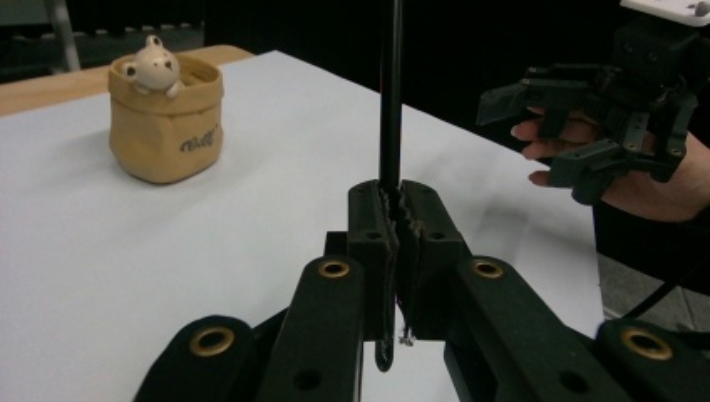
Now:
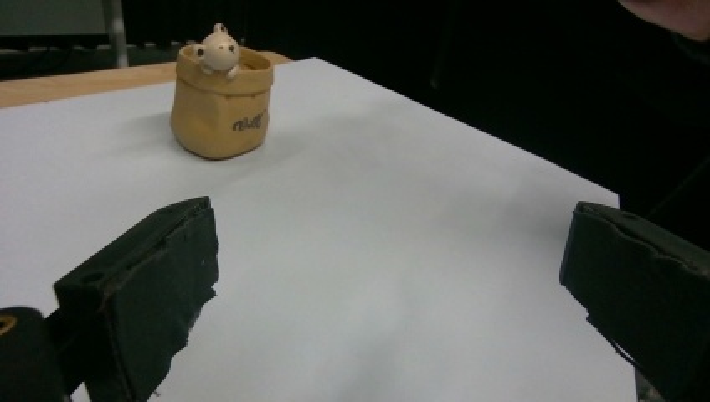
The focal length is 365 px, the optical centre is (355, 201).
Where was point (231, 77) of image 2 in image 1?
[172, 96]
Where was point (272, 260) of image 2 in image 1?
[230, 302]
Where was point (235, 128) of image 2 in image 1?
[183, 149]
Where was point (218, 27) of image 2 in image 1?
[151, 40]
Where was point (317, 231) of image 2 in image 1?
[280, 261]
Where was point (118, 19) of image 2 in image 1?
[60, 6]
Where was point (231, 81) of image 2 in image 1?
[173, 99]
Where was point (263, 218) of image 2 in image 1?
[220, 251]
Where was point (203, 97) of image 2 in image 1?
[142, 119]
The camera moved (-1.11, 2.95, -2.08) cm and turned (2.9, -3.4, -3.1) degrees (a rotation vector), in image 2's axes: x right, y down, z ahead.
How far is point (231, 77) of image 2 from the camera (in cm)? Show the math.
Same point in image 1: (172, 96)
Lens distortion: small
Corrected for the turn = (172, 96) rotated by (-2.9, 3.4, 3.1) degrees = (206, 109)
Shift in y = 109 - 77 = 32 px
Pixels from centre = 109 - 201 = -92 px
Depth = (focal length * move down - pixels from centre * move ahead) / shift = (365 * 2.95 - (-92) * (-2.08)) / 32 = (1076.75 - 191.36) / 32 = 885.39 / 32 = 27.7 cm
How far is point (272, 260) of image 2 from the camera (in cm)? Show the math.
Same point in image 1: (230, 302)
Lens distortion: small
Corrected for the turn = (230, 302) rotated by (-2.9, 3.4, 3.1) degrees = (246, 314)
Shift in y = 314 - 260 = 54 px
Pixels from centre = 314 - 201 = 113 px
Depth = (focal length * move down - pixels from centre * move ahead) / shift = (365 * 2.95 - 113 * (-2.08)) / 54 = (1076.75 - (-235.04)) / 54 = 1311.79 / 54 = 24.3 cm
